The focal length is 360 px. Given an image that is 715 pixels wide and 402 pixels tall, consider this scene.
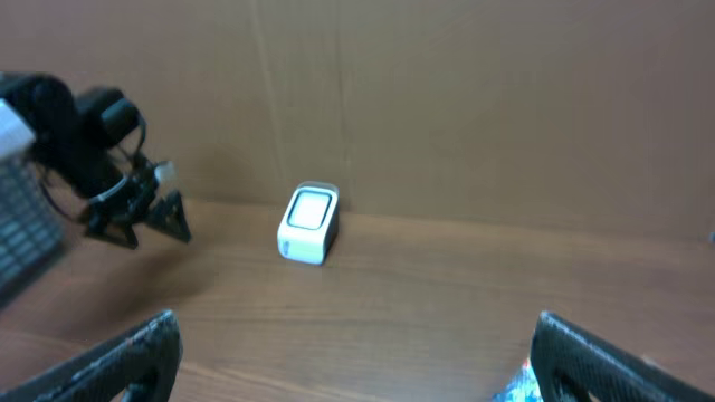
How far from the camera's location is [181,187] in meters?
0.868

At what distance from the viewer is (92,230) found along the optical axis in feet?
1.630

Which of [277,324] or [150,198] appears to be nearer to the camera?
[150,198]

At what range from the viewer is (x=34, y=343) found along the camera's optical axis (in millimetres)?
565

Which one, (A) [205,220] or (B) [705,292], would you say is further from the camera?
(A) [205,220]

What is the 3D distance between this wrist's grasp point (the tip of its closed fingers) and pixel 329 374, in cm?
45.0

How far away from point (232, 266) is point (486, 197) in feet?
1.627

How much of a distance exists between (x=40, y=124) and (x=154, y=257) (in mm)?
374

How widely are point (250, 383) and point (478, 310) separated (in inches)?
13.76

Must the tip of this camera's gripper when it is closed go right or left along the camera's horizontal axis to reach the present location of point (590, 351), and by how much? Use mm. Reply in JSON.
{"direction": "right", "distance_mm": 48}

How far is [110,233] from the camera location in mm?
515

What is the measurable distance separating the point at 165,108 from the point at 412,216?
560 mm

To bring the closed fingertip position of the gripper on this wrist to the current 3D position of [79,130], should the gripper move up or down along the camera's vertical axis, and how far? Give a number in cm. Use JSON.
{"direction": "up", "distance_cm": 11.8}

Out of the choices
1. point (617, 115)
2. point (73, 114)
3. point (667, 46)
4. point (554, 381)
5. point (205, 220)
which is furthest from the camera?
point (205, 220)

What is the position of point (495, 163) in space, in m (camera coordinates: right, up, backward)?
(0.253, 0.064, -0.647)

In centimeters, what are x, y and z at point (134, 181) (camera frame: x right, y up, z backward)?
(-30.7, 2.5, -50.3)

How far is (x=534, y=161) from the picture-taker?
62.8 cm

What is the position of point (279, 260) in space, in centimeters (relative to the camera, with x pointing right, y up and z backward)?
(-13.9, -11.5, -67.8)

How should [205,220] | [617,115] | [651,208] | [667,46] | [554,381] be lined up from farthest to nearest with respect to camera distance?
1. [205,220]
2. [651,208]
3. [617,115]
4. [667,46]
5. [554,381]

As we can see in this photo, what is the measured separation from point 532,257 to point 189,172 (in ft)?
2.443

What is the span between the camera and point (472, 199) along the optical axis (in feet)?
2.295

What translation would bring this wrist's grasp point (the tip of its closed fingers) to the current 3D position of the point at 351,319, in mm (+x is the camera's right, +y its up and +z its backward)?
(-4, -152, -467)

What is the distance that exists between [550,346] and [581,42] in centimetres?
57.2

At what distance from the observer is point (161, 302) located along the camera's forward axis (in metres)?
0.617

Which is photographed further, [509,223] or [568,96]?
[509,223]

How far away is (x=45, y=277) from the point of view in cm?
68.4

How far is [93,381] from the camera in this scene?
64 millimetres
